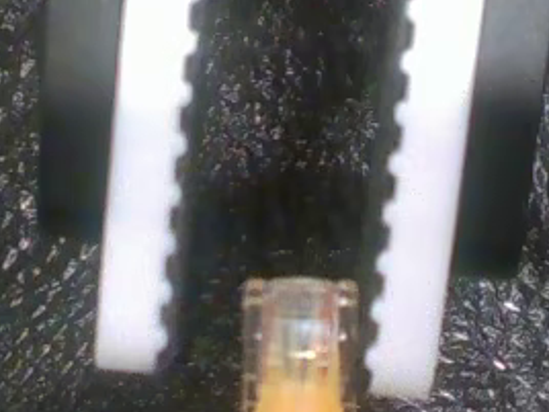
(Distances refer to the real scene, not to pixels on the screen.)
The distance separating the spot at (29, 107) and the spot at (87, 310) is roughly 7.0 cm.
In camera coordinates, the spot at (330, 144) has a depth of 41.4 cm.
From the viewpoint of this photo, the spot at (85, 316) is 40.6 cm away.
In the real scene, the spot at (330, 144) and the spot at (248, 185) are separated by 3.0 cm, point to point.
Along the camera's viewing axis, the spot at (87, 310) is 40.6 cm out.
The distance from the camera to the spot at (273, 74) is 41.9 cm.
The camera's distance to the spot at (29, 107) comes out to 41.8 cm.
